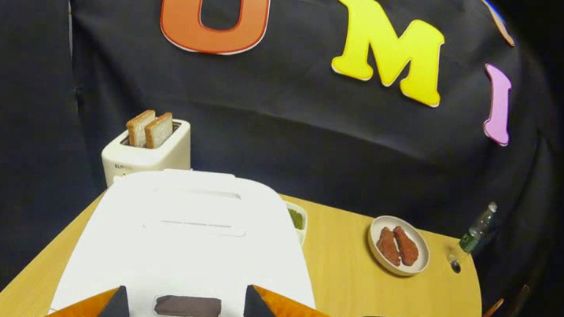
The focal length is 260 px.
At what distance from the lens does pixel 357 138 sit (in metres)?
0.660

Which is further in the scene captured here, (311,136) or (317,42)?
(311,136)

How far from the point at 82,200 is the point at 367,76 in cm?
93.2

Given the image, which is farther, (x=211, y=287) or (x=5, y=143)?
(x=5, y=143)

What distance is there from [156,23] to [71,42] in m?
0.241

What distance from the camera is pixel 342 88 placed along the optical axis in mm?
610

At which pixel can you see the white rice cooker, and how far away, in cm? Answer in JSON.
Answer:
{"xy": [182, 244], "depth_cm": 21.0}

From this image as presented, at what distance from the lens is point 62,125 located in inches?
18.77

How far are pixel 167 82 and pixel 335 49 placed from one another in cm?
43.6

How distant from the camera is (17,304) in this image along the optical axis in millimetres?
144

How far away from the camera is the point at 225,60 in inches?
22.26

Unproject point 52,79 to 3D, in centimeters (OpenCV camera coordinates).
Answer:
(-54.2, -26.1, 40.7)

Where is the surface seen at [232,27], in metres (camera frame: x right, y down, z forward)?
(-0.089, -0.366, 0.534)

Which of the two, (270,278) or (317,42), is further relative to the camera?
(317,42)

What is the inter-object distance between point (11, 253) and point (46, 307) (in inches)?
17.93

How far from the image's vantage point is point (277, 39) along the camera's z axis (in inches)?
21.79

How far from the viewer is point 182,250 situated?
7.97 inches

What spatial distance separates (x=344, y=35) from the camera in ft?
1.817

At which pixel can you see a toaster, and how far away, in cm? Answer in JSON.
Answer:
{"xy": [145, 156], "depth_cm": 37.0}
